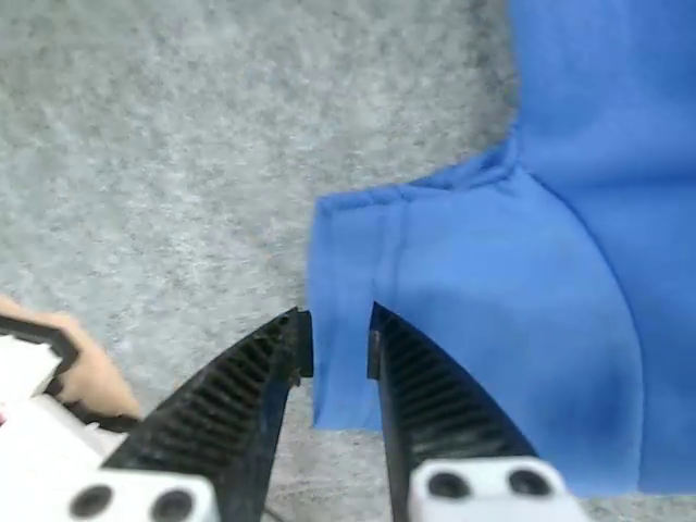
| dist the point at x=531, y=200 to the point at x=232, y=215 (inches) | 3.3 |
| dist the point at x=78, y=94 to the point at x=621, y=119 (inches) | 5.4 |
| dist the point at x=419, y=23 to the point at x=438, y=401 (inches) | 3.2 |
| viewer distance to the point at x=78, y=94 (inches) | 5.3 |
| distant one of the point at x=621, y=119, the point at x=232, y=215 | point at x=232, y=215 |
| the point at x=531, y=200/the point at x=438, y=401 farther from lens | point at x=531, y=200 |
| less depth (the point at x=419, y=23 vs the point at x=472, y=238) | point at x=419, y=23 |
